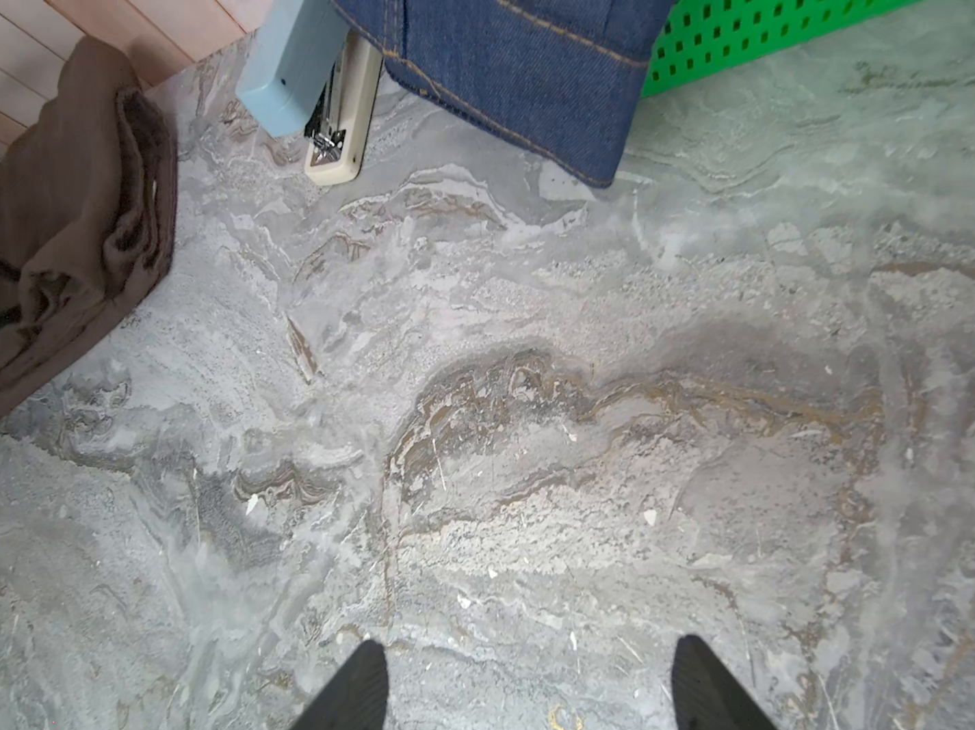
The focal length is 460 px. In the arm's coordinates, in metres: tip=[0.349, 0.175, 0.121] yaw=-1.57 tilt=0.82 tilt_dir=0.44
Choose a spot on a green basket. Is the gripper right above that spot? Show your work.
Green basket: at (718, 35)
Where the gripper would land: (627, 596)
Gap right in the image ~ 0.058 m
Gap up in the image ~ 0.207 m
Image right, in the arm's axes = (cos(yaw), sin(yaw)) = (cos(-1.57), sin(-1.57)) = (0.001, -1.000)
Image up, in the arm's axes = (-sin(yaw), cos(yaw)) = (1.000, 0.001)
Move = gap right * image right + gap up * image up = 0.058 * (0.001, -1.000) + 0.207 * (1.000, 0.001) = (0.207, -0.058) m
Target = tip + move = (0.349, 0.175) + (0.207, -0.058) = (0.556, 0.117) m
Distance to move = sqrt(0.207**2 + (-0.058)**2) = 0.215 m
Lined up (within 0.02 m)? 0.215 >= 0.02, so no
